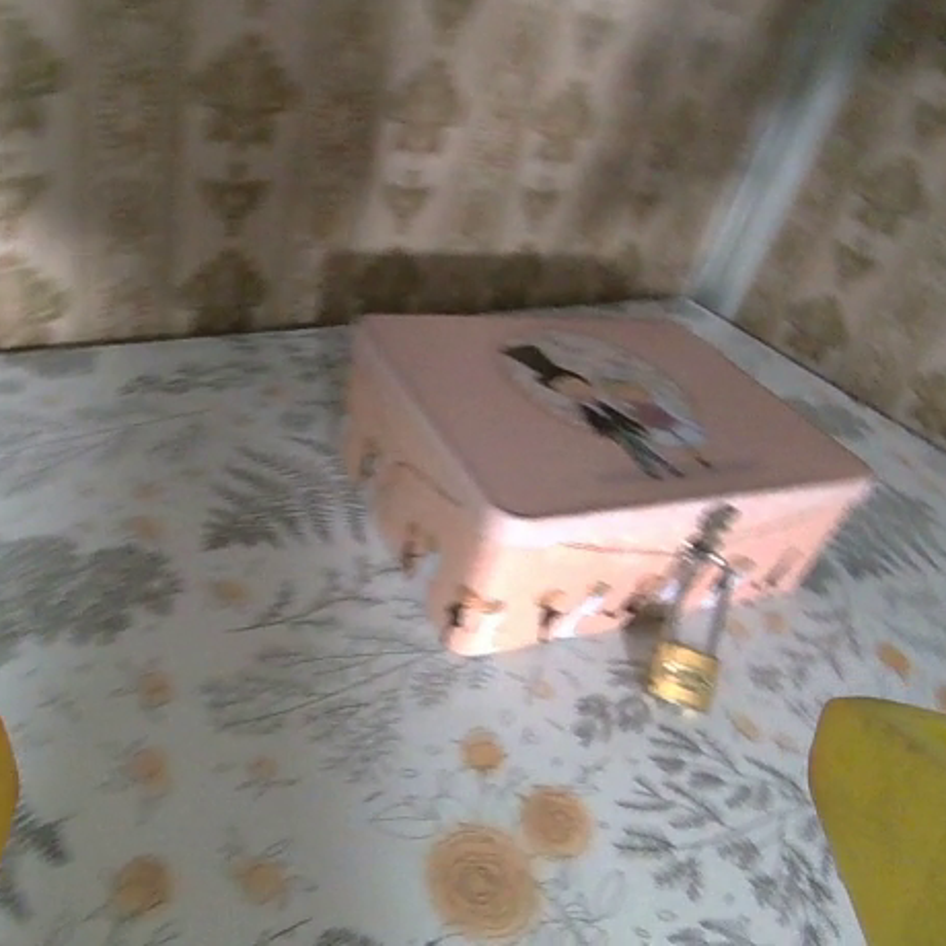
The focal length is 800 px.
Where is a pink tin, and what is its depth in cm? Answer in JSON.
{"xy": [597, 443], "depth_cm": 38.7}
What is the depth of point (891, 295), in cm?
75.1
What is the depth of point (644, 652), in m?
0.399
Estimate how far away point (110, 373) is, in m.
0.497
